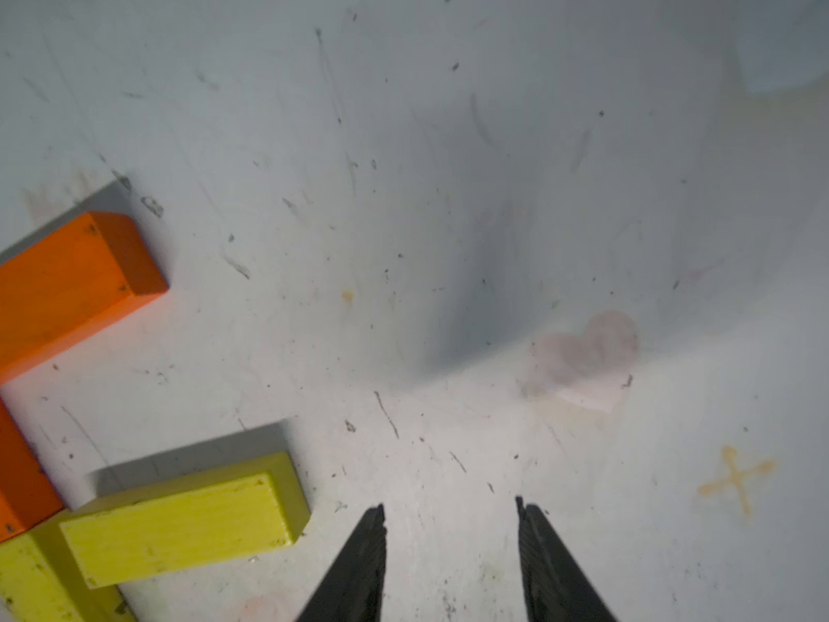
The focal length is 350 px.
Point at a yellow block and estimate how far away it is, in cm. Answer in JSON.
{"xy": [226, 512], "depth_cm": 12.6}
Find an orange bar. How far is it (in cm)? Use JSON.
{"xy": [84, 277], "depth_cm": 11.7}
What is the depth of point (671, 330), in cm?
11.8
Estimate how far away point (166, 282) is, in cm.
13.0
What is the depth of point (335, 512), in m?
0.139
